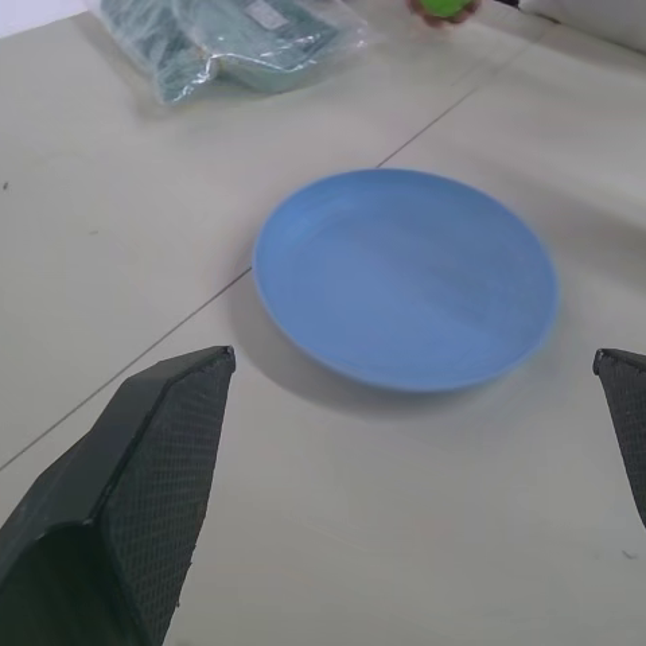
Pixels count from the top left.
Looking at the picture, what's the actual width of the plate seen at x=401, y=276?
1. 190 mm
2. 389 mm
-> 1
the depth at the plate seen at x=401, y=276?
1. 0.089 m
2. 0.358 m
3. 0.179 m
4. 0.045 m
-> 2
